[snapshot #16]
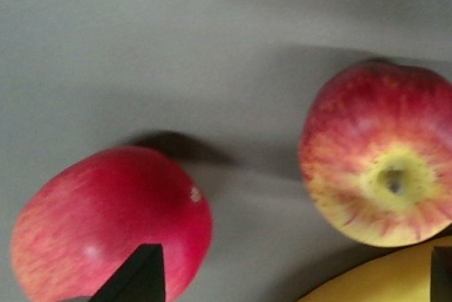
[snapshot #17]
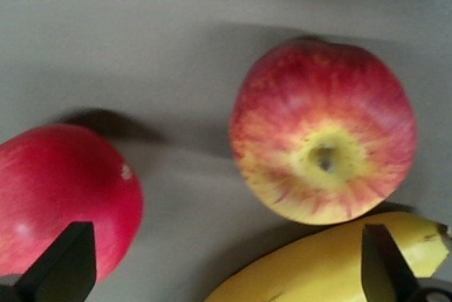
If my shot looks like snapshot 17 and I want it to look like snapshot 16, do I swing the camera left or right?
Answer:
left
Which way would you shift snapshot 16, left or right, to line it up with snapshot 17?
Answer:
left
